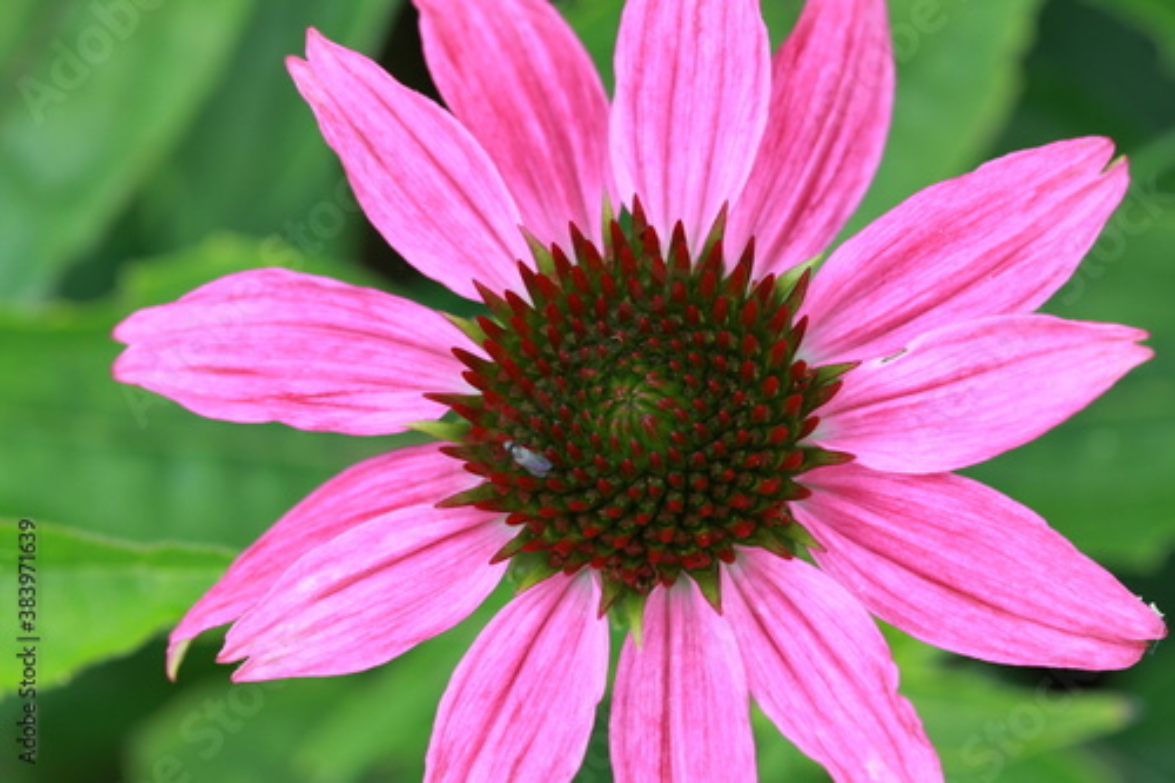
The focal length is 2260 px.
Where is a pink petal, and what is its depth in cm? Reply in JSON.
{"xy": [971, 570], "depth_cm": 16.2}
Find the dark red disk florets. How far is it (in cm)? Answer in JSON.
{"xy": [642, 412], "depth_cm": 17.7}
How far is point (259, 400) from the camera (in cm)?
17.4
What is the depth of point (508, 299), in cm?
18.1
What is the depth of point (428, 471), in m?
0.180
